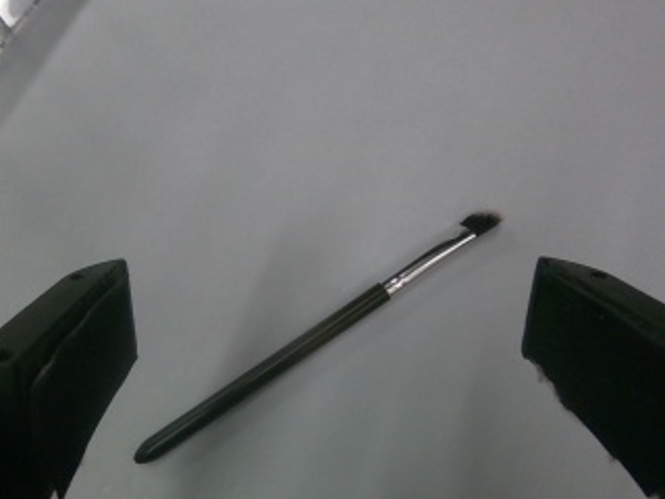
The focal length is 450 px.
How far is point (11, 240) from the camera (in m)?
0.171
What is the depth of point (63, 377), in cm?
6.8
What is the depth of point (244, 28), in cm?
19.7
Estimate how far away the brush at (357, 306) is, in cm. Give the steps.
True size ~ 15.7 cm
Edge pixels: (136, 460), (491, 215)
Size in the image = sqrt((491 - 136)**2 + (460 - 215)**2) = 431 px
Distance from the camera = focal length * true size / size in the image = 450 * 15.7 / 431 = 16.4 cm
